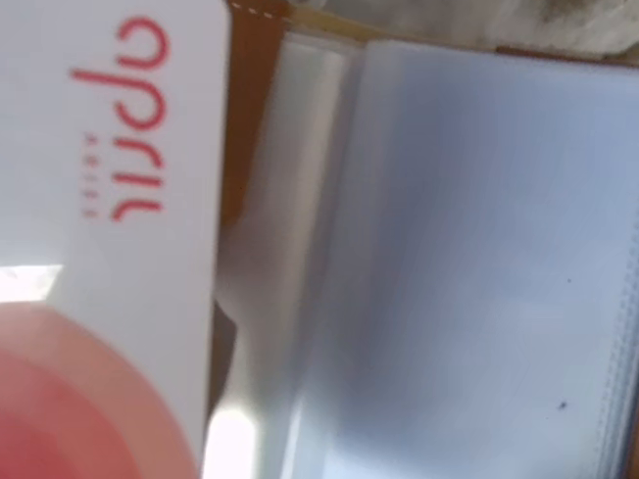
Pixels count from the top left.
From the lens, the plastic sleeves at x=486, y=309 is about 0.114 m away.
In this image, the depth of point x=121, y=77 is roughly 0.077 m.
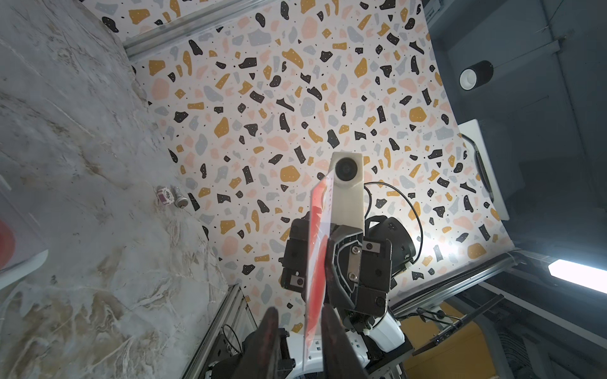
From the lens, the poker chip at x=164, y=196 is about 0.464 m away.
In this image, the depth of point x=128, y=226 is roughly 0.347 m.
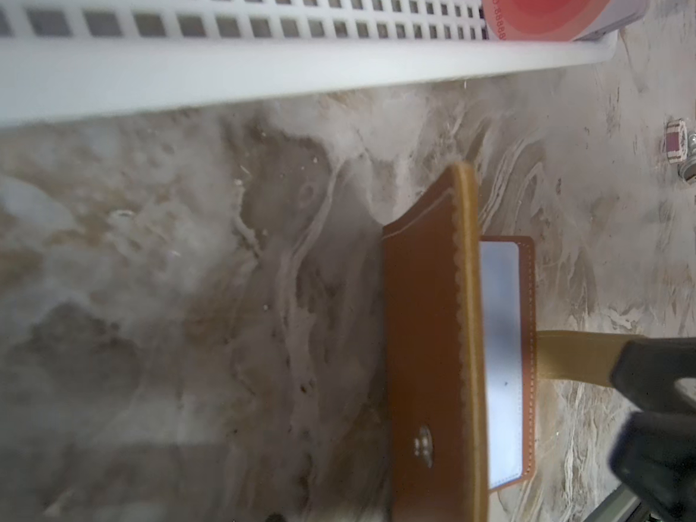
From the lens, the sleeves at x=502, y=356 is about 0.157 m away.
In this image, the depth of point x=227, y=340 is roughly 0.106 m.
